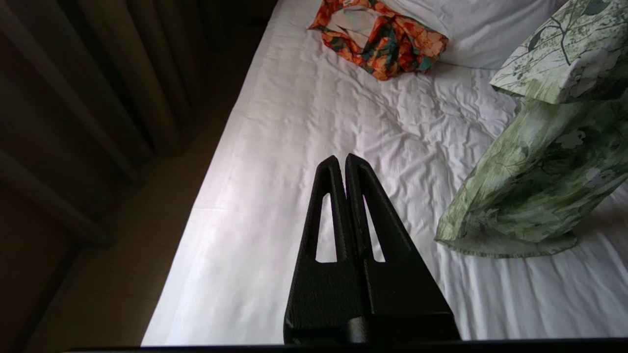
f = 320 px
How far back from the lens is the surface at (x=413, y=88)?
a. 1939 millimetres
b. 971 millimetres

b. 971 millimetres

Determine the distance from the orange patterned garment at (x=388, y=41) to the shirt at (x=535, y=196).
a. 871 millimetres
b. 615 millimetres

b. 615 millimetres

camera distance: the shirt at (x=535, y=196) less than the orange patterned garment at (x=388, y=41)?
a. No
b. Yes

b. Yes

